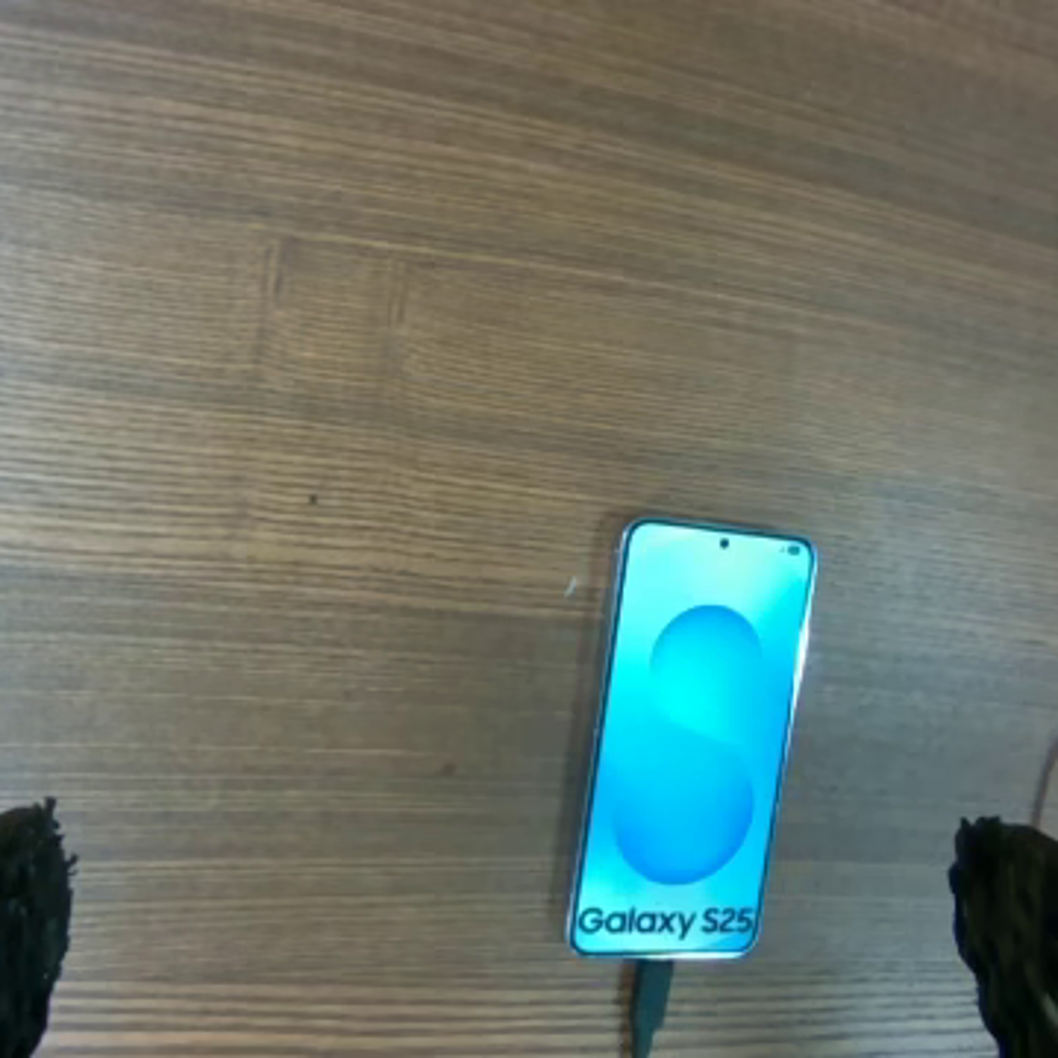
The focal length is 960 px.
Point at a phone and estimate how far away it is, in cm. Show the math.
Location: (715, 583)
Edges: (664, 956), (722, 528)
Apparent span = sqrt((722 - 664)^2 + (956 - 528)^2) = 432 px
Real span ≈ 14.5 cm
Depth = focal length * real span / apparent span = 960 * 14.5 / 432 = 32.2 cm
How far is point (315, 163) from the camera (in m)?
0.275
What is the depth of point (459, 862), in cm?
30.4
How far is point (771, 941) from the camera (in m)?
0.341
